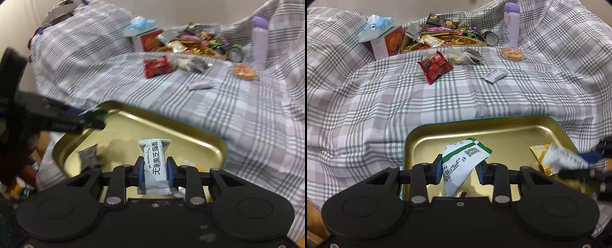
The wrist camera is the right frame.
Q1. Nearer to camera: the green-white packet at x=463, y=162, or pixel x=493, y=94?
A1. the green-white packet at x=463, y=162

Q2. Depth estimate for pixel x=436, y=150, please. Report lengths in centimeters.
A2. 24 centimeters

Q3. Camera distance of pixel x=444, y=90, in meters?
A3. 0.30 meters

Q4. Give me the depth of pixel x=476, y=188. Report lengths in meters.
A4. 0.20 meters

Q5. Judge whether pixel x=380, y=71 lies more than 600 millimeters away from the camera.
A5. no

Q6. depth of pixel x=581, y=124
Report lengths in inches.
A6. 11 inches

